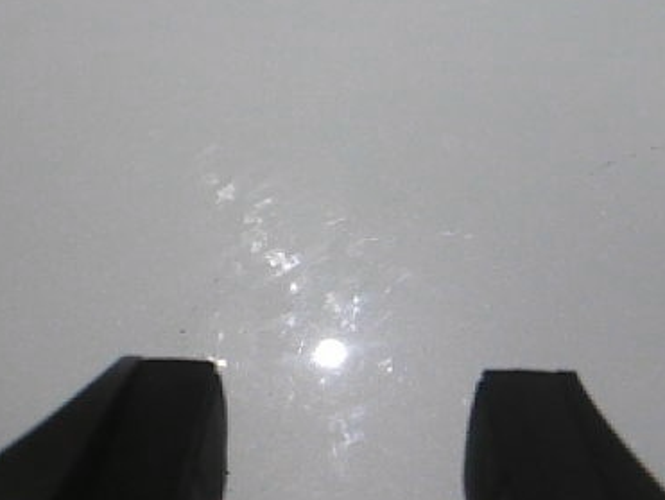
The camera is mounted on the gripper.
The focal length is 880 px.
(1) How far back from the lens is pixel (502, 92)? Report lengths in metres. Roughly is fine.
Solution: Depth: 0.47 metres.
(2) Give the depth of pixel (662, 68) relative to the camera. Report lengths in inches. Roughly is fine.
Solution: About 18 inches.
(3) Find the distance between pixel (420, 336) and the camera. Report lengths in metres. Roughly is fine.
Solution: It's 0.38 metres away.
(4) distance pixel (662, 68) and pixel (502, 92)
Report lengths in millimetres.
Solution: approx 87 millimetres
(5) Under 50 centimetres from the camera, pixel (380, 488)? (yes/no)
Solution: Yes.
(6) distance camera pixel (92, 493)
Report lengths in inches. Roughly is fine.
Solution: That's 4 inches.
